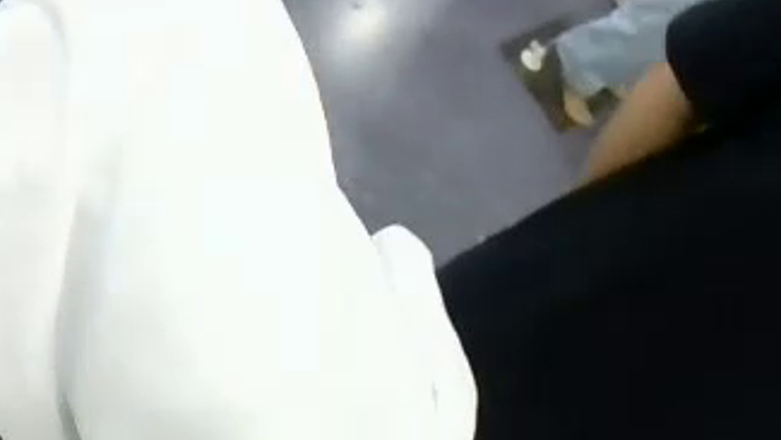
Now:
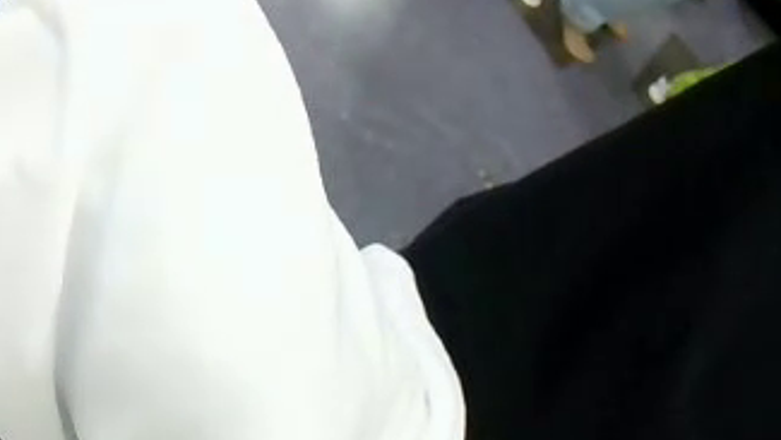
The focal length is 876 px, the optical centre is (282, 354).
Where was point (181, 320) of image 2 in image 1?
moved
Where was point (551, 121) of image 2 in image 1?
[549, 184]
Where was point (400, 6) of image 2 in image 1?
[402, 69]
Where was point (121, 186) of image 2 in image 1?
moved
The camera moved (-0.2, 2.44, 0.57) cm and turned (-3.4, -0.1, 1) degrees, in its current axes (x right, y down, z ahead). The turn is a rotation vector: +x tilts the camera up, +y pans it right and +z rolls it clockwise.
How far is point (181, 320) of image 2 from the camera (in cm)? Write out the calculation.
In image 1: it moved, so can't triangulate
Estimated depth ≈ 11.3 cm
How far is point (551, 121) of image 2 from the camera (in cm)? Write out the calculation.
In image 1: (549, 184)
Lens distortion: too large to triangulate
Estimated depth ≈ 205.9 cm
